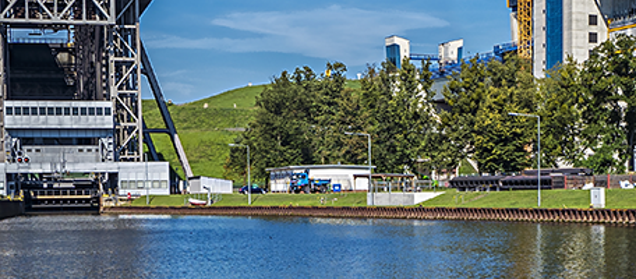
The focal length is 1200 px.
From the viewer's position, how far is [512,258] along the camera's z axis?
55236 millimetres

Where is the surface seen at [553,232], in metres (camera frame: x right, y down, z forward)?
(15.25, 6.01, 77.40)

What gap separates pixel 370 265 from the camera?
53247mm

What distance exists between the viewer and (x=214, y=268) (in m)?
53.4

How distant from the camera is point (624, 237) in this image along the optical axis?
68.6 meters

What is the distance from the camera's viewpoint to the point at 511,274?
47.2 meters

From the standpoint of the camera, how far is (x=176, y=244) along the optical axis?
71.5 m

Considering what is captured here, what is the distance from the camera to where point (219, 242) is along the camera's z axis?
244 ft

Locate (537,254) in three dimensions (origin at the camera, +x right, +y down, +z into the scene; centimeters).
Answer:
(1056, 552, 5740)

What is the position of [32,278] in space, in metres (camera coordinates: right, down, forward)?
(-11.09, 5.39, 47.91)

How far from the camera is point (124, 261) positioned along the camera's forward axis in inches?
2269

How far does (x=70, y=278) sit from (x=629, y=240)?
32.3 m

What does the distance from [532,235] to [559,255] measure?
1902 cm

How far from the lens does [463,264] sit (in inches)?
2073
